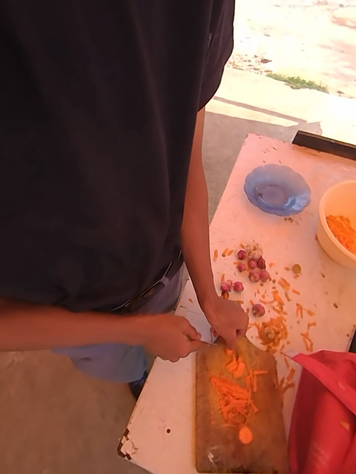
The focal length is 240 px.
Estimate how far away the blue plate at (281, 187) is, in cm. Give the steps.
Edges: (243, 190), (310, 190)
Physical size ≈ 19.8 cm
Size in the image = 310 - 243 = 67 px
Distance from the camera = focal length · physical size / size in the image = 240 · 19.8 / 67 = 70.9 cm
